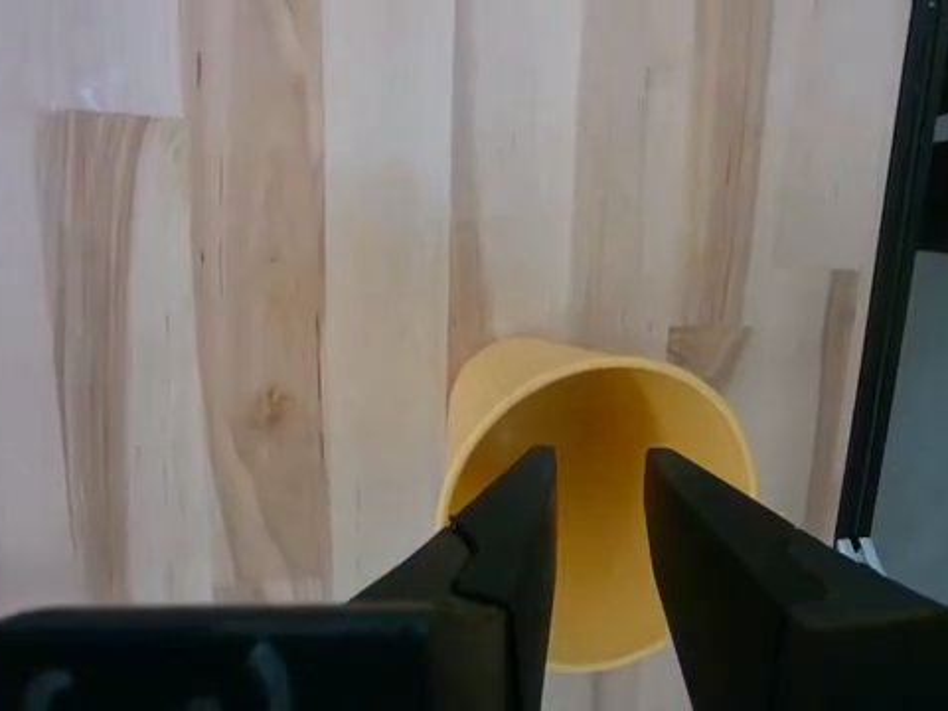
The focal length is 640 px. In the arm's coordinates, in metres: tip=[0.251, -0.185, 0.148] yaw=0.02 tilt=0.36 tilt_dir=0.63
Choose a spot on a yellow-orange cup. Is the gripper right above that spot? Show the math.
Yellow-orange cup: pixel (593, 403)
Spot straight below the gripper: (471, 368)
Gap right in the image ≈ 0.047 m
Gap up in the image ≈ -0.016 m
Image right, in the arm's axes = (cos(yaw), sin(yaw)) = (cos(0.02), sin(0.02)) = (1.000, 0.020)
Image up, in the arm's axes = (-sin(yaw), cos(yaw)) = (-0.020, 1.000)
Move = gap right * image right + gap up * image up = 0.047 * (1.000, 0.020) + (-0.016) * (-0.020, 1.000) = (0.047, -0.015) m
New position = tip + move = (0.251, -0.185) + (0.047, -0.015) = (0.298, -0.200) m
Distance to move = sqrt(0.047^2 + (-0.015)^2) = 0.049 m
Lined up (within 0.02 m)? 0.049 >= 0.02, so no
